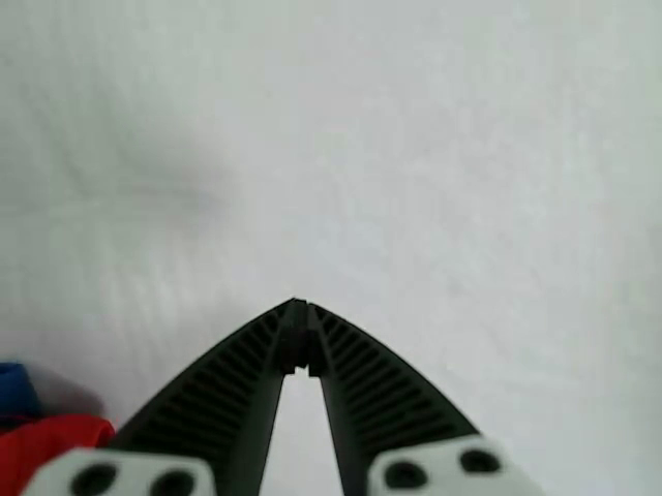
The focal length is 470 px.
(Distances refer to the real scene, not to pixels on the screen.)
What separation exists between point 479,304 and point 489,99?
7.2 cm

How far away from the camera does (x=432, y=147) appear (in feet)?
0.504

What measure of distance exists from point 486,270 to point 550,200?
0.104 feet

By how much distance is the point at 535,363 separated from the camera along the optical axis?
0.181 metres

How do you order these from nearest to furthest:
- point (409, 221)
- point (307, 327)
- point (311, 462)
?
point (307, 327) → point (409, 221) → point (311, 462)

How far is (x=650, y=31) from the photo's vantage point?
141 millimetres

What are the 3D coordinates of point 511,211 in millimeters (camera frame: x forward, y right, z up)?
(161, 62, 13)

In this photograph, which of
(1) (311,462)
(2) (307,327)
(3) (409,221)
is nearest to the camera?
(2) (307,327)

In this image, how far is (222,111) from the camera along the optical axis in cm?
15.1

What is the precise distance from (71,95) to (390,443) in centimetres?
14.2

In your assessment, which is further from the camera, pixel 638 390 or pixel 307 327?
pixel 638 390

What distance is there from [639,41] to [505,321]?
101mm

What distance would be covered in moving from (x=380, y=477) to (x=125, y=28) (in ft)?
0.468

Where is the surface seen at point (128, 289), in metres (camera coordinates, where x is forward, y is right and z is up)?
(0.173, -0.075, -0.015)

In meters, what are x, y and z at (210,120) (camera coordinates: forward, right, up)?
(0.152, -0.039, 0.042)

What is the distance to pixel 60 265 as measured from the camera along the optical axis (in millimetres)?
170

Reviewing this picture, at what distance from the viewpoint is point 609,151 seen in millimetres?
153

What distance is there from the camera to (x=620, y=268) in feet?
0.548

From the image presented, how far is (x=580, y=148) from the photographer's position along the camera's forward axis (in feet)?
0.502

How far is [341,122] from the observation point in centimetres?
15.1

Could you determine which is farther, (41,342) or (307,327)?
(41,342)

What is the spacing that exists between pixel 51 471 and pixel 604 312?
0.579ft
